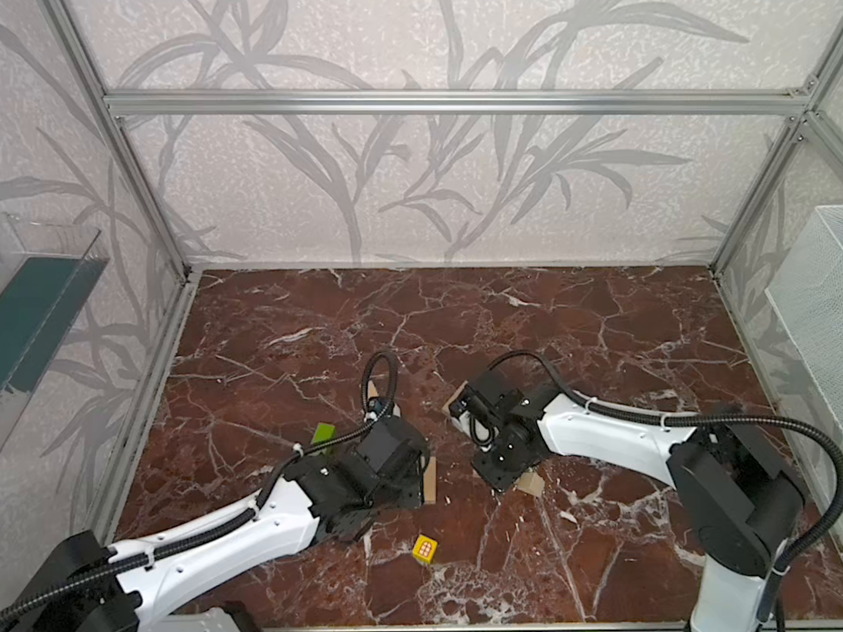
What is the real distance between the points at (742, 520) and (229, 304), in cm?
99.3
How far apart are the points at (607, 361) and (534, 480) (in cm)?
30.2
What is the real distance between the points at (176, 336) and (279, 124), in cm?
47.1
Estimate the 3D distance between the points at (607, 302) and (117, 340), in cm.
96.3
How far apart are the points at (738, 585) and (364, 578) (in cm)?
50.0
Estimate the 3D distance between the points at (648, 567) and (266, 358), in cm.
74.7
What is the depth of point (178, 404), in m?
1.02
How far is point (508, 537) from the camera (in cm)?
87.0
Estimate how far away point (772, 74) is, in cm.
95.4
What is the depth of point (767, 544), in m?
0.48
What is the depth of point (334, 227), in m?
1.21
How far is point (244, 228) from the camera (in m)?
1.20
